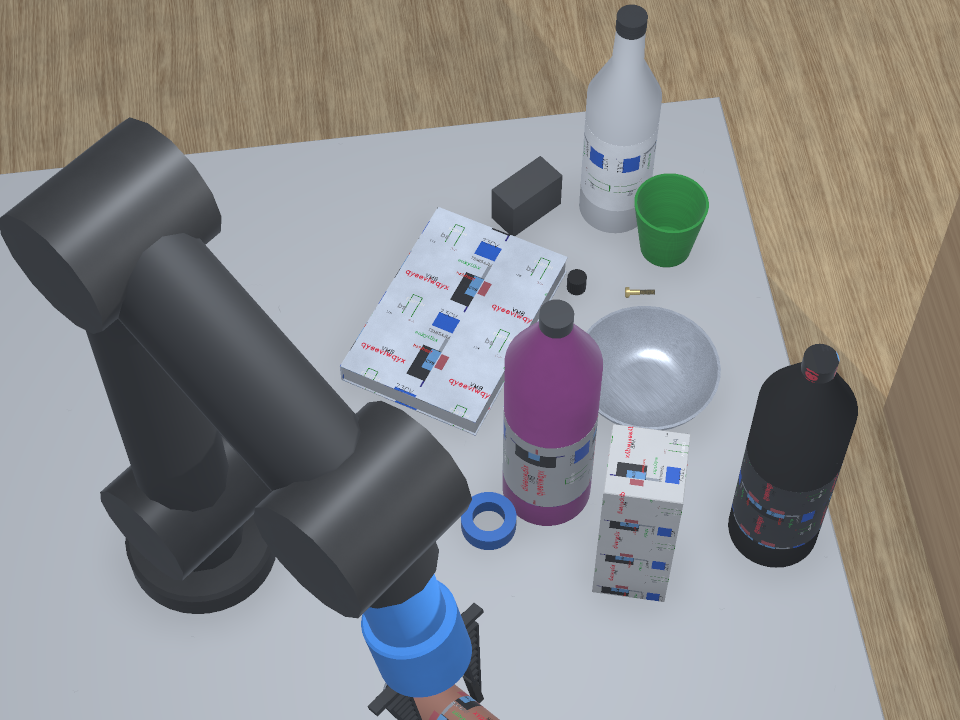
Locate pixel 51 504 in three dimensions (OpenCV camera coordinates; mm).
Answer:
(-425, 143, 1845)

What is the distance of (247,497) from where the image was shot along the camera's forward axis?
5.583ft

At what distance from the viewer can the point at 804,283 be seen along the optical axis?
116.11 inches

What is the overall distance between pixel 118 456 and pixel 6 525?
12.8 centimetres

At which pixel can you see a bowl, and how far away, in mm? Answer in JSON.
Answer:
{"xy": [654, 367], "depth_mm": 1924}

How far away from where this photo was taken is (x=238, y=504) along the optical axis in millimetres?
1696

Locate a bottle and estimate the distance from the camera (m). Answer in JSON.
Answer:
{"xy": [792, 459], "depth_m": 1.629}

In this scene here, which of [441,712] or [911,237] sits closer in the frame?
[441,712]

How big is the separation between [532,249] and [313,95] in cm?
127.2

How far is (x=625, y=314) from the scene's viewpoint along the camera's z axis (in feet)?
6.29

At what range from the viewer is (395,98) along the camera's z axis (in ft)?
10.34

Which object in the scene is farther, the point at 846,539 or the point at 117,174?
the point at 846,539

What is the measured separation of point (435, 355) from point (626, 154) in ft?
0.93

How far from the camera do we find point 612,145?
189.4 centimetres

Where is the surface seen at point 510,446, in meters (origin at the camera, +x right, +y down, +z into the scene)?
(0.028, 0.081, 1.739)

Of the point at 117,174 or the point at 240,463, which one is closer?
the point at 117,174

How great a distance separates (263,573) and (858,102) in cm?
172.8

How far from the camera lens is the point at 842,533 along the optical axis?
2714 mm

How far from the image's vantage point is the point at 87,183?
1324mm
